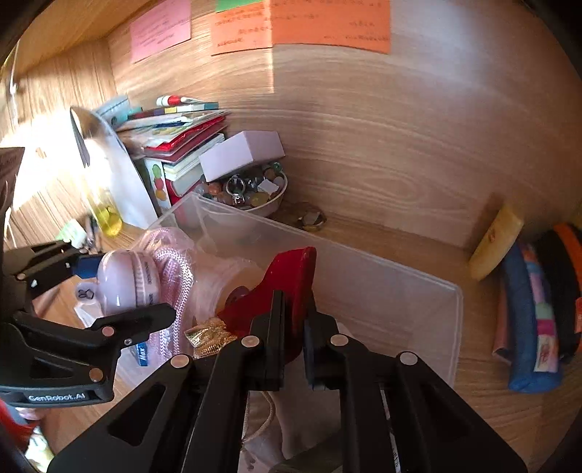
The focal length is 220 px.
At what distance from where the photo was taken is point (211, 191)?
0.24m

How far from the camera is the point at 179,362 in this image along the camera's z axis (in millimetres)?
64

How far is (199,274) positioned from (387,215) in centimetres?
23.6

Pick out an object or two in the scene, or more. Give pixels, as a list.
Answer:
- flat red pouch [291, 277]
- yellow tube [495, 244]

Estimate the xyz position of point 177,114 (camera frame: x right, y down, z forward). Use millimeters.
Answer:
(-128, -148, 204)

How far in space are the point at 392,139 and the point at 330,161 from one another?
0.261ft

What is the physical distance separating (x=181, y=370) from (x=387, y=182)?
26.6cm

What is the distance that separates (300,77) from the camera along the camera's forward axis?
194 millimetres

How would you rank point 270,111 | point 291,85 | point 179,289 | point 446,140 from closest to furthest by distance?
point 179,289, point 446,140, point 291,85, point 270,111

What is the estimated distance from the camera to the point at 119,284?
11.2 centimetres

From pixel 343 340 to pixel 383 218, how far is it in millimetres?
235

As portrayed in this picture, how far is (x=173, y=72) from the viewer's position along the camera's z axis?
0.22 m

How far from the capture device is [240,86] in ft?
0.72

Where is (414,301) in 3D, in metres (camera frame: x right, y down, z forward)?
(0.105, 0.048, 0.162)

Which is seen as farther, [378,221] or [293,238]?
[378,221]

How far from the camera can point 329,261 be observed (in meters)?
0.18

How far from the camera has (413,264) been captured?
0.23m

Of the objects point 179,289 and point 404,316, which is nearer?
point 179,289
